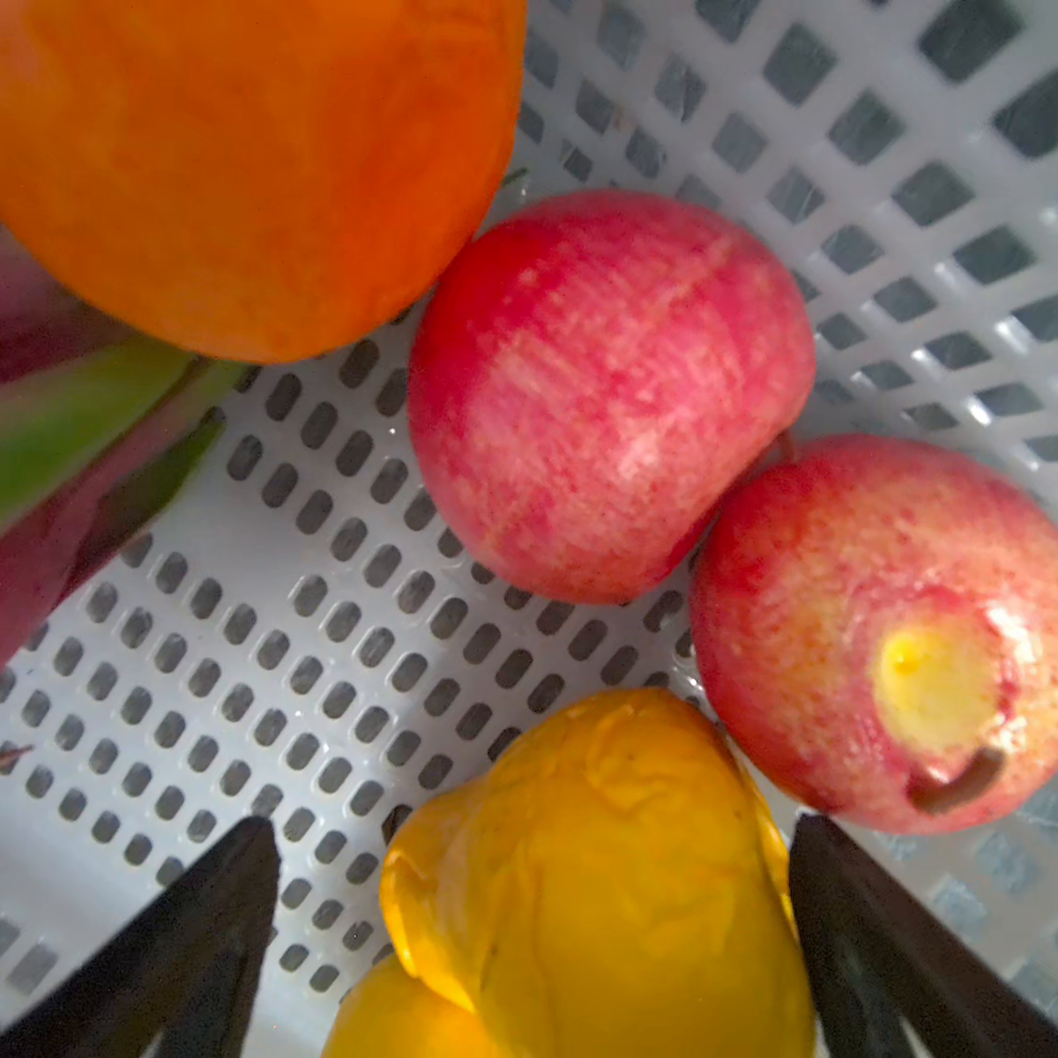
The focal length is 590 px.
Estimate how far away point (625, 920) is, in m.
0.076
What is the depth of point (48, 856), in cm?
15.2
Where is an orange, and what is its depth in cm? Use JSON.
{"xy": [239, 163], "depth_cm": 5.4}
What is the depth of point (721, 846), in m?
0.080
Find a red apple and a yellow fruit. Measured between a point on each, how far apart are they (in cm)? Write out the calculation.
Red apple: at (897, 607), depth ≈ 7.9 cm
Yellow fruit: at (586, 894), depth ≈ 7.7 cm
Offset in the image plane ≈ 5.4 cm
Depth offset = 7.9 - 7.7 = 0.2 cm
Total distance = sqrt(offset in the image plane^2 + depth offset^2) = sqrt(5.4^2 + 0.2^2) = 5.4 cm
